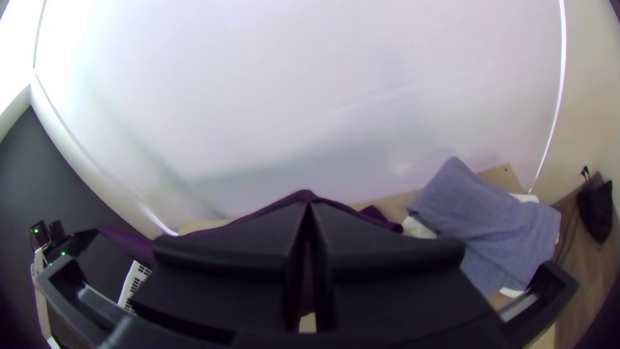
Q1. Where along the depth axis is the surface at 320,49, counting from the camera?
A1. That's 39.1 centimeters.

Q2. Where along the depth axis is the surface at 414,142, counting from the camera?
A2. That's 50.7 centimeters.

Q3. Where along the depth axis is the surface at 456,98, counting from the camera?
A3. That's 41.0 centimeters.

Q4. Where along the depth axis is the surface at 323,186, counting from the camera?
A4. That's 65.1 centimeters.

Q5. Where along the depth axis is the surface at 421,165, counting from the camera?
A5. That's 55.0 centimeters.

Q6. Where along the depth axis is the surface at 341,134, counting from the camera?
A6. That's 52.2 centimeters.

